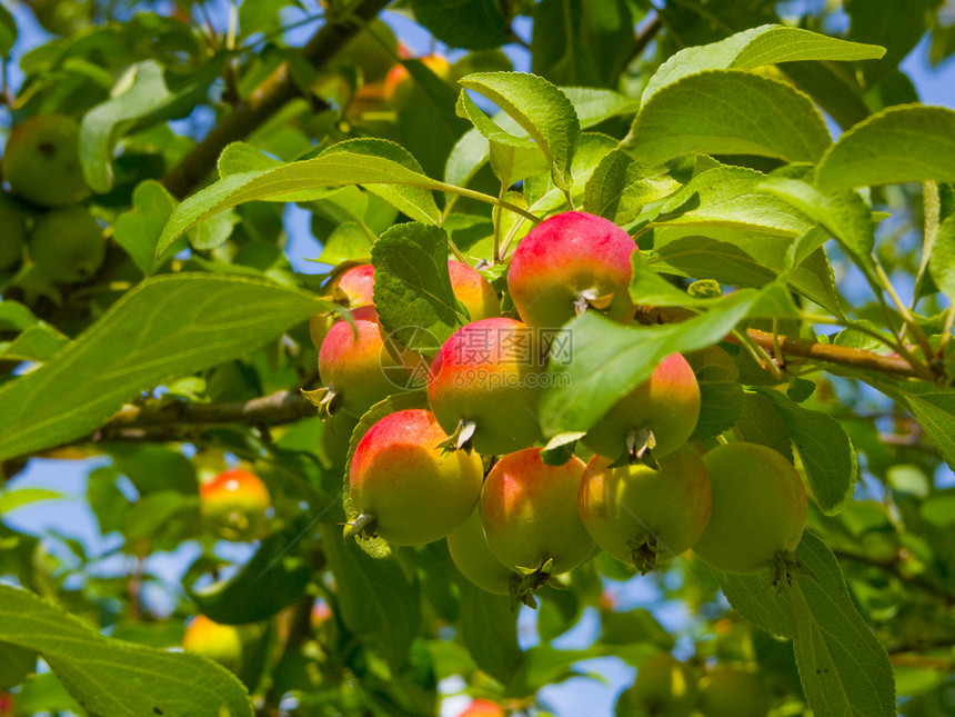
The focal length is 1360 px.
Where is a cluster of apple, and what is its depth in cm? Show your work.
Location: (502, 435)
Endpoints: (315, 338), (802, 531)
Size in pixels = sqrt((802 - 315)^2 + (531 - 338)^2) = 524 px
Actual size ≈ 15.7 cm
Distance = focal length * actual size / size in pixels = 1360 * 15.7 / 524 = 40.7 cm
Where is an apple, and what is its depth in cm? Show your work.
Location: (411, 480)
Endpoints: (371, 427), (450, 531)
Size in pixels = sqrt((450 - 371)^2 + (531 - 427)^2) = 131 px
Actual size ≈ 4.0 cm
Distance = focal length * actual size / size in pixels = 1360 * 4.0 / 131 = 41.5 cm
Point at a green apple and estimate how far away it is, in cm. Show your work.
Location: (68, 245)
Endpoints: (33, 222), (101, 265)
Size in pixels = sqrt((101 - 33)^2 + (265 - 222)^2) = 80 px
Actual size ≈ 4.3 cm
Distance = focal length * actual size / size in pixels = 1360 * 4.3 / 80 = 73.1 cm
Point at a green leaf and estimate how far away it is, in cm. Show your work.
Location: (312, 177)
Endpoints: (172, 212), (448, 186)
Size in pixels = sqrt((448 - 172)^2 + (212 - 186)^2) = 277 px
Actual size ≈ 8.8 cm
Distance = focal length * actual size / size in pixels = 1360 * 8.8 / 277 = 43.2 cm
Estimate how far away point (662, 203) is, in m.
0.45
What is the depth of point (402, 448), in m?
0.41
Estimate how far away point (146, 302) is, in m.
0.36
